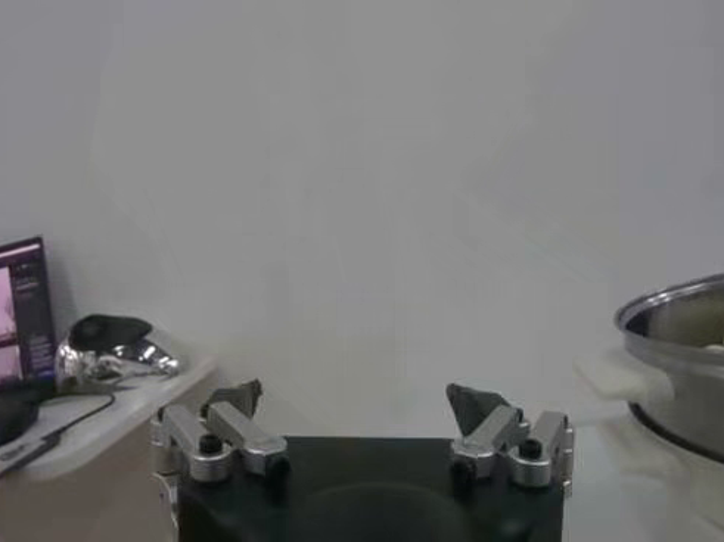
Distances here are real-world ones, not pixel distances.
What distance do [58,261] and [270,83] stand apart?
0.420 metres

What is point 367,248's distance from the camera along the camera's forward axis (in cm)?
67.4

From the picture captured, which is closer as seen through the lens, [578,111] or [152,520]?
[578,111]

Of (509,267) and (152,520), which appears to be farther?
(152,520)

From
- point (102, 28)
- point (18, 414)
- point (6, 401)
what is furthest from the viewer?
point (102, 28)

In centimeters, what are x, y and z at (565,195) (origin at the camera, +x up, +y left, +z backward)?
(9.9, -26.4, -64.8)

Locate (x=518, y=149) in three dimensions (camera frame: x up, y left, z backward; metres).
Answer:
(0.159, -0.203, -0.649)

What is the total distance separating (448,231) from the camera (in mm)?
662

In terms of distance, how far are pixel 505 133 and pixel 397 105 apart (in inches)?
5.75

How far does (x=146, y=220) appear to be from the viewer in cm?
70.1

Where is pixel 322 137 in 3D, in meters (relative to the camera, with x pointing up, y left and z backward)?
(0.183, 0.056, -0.669)

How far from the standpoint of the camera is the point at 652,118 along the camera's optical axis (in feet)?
2.084

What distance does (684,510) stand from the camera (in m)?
0.354

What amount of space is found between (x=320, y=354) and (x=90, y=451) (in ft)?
1.074

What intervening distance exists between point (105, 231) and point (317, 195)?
0.328m

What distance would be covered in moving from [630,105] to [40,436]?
78.2 centimetres

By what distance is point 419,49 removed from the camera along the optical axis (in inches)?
25.73

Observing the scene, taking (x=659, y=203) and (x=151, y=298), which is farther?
(x=151, y=298)

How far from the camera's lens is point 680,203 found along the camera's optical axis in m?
0.639

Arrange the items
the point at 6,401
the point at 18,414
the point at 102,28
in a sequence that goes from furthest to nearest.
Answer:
the point at 102,28
the point at 6,401
the point at 18,414

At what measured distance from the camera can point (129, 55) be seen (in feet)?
2.263

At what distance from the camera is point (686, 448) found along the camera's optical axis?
0.333 meters

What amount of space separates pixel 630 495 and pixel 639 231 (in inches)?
12.68
